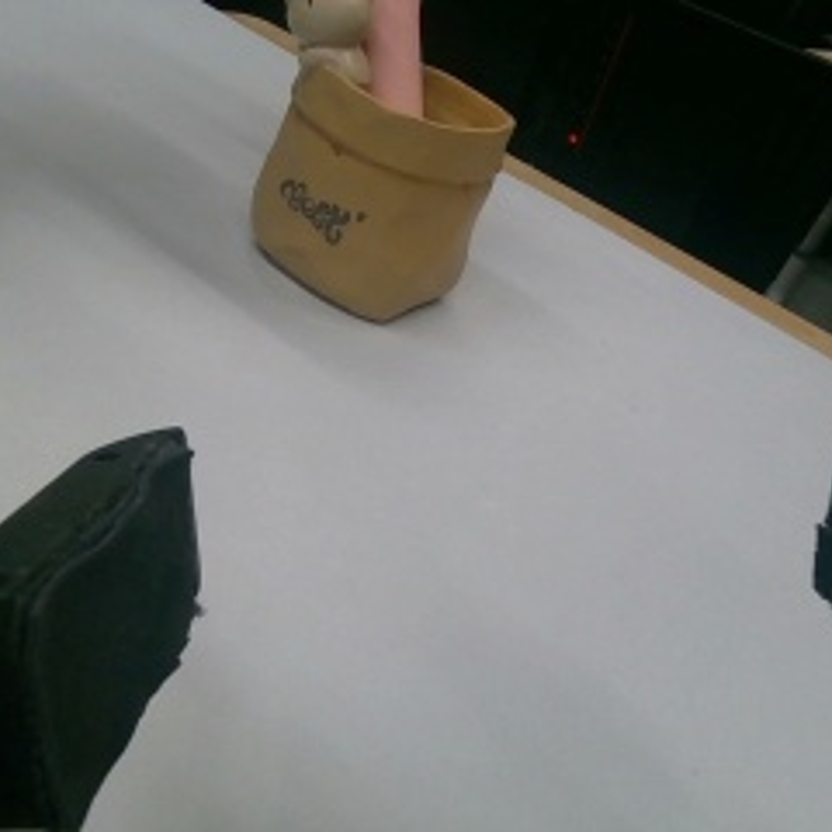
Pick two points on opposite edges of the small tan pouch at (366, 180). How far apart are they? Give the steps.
Actual span ≈ 7.5 cm
Edge pixels: (274, 146), (472, 221)
Span in the image = √((472 − 274)² + (221 − 146)²) = 212 px
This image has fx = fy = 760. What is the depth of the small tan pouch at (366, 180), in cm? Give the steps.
Distance from the camera = focal length × actual span / span in the image = 760 × 7.5 / 212 = 26.9 cm
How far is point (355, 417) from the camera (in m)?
0.236
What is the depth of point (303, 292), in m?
0.285
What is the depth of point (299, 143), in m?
0.261
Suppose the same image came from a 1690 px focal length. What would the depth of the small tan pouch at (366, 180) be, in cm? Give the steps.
Distance from the camera = focal length × actual span / span in the image = 1690 × 7.5 / 212 = 59.8 cm
